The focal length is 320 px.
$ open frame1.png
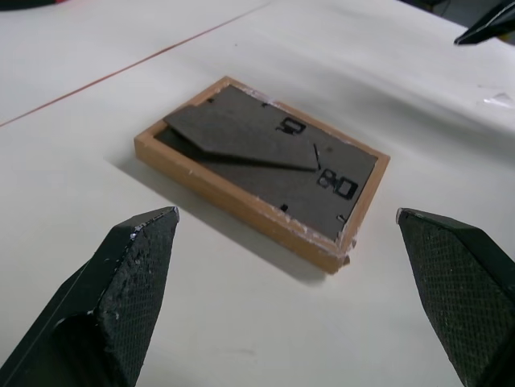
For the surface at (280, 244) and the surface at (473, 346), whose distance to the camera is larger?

the surface at (280, 244)

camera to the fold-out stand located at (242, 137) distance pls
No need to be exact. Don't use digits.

twenty-three centimetres

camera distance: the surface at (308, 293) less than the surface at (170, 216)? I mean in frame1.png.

no

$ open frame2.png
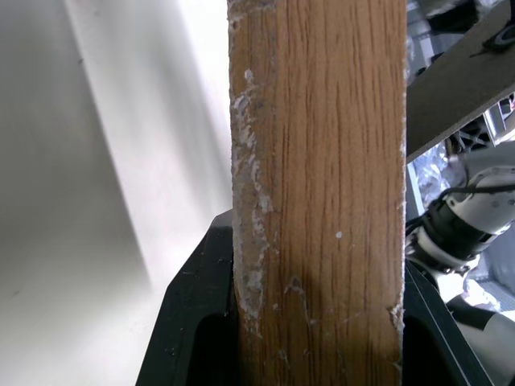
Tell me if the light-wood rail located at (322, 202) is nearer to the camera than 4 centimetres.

no

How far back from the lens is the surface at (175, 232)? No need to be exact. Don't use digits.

eighteen centimetres

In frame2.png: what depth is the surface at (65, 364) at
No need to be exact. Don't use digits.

ten centimetres

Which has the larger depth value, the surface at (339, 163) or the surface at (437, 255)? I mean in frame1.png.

the surface at (339, 163)

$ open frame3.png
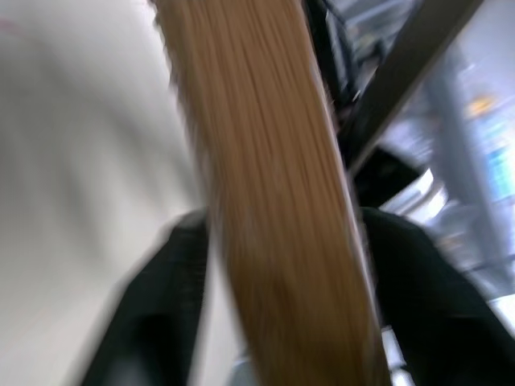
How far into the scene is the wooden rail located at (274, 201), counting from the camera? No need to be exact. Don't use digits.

seven centimetres

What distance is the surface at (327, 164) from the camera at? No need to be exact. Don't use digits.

six centimetres

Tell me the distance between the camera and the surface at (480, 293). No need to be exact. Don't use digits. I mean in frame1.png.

six centimetres

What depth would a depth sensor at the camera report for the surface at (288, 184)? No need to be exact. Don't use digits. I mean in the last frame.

seven centimetres

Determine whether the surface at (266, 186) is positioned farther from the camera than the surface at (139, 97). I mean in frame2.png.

no

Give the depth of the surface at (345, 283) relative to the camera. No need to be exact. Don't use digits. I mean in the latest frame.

six centimetres

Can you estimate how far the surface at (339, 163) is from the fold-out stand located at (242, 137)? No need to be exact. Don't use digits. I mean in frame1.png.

eight centimetres

